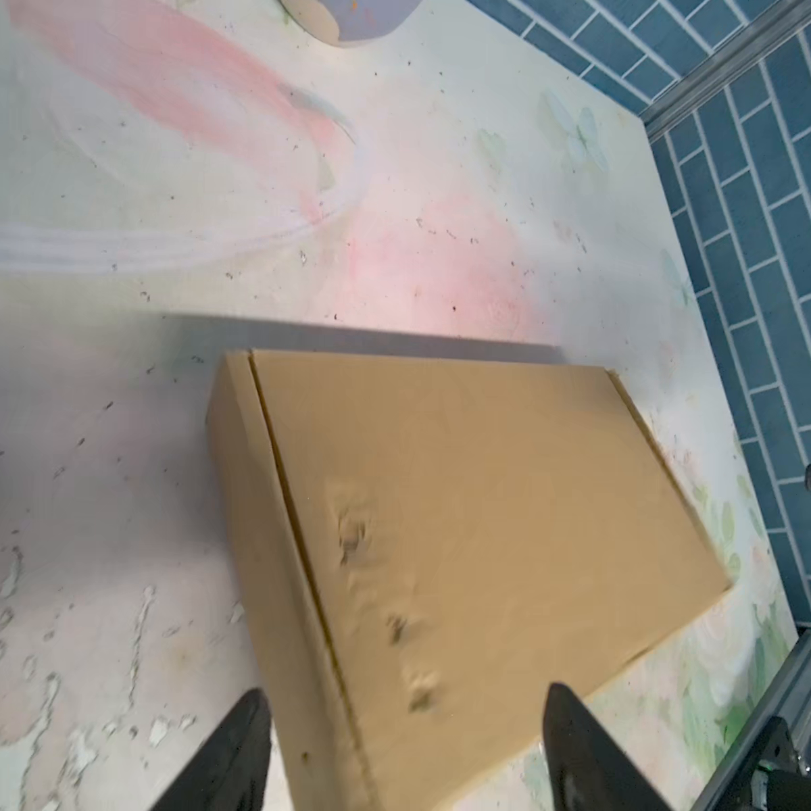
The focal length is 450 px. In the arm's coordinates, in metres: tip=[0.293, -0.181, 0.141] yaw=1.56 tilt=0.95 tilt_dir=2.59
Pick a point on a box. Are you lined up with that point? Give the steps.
Box: pixel (473, 526)
Going straight down, the gripper lands at: (216, 652)
Offset right in the image: about 0.083 m
Offset up in the image: about 0.048 m
Image right, in the arm's axes = (cos(yaw), sin(yaw)) = (cos(1.56), sin(1.56)) = (0.011, 1.000)
Image up, in the arm's axes = (-sin(yaw), cos(yaw)) = (-1.000, 0.011)
Move = offset right * image right + offset up * image up = 0.083 * (0.011, 1.000) + 0.048 * (-1.000, 0.011) = (-0.047, 0.084) m
Goal = tip + move = (0.293, -0.181) + (-0.047, 0.084) = (0.246, -0.097) m
Distance to move = sqrt((-0.047)^2 + 0.084^2) = 0.096 m
Lined up (within 0.02 m)? 0.096 >= 0.02, so no
